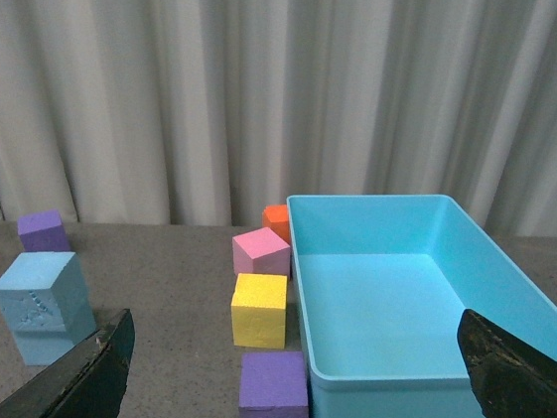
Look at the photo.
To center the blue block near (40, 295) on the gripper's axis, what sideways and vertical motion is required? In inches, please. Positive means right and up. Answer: -8.7, -7.0
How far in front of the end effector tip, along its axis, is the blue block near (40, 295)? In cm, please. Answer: 22.6
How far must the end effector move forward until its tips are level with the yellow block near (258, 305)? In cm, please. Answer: 25.6
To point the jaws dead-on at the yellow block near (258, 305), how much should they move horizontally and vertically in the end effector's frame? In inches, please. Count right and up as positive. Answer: -0.2, -8.5
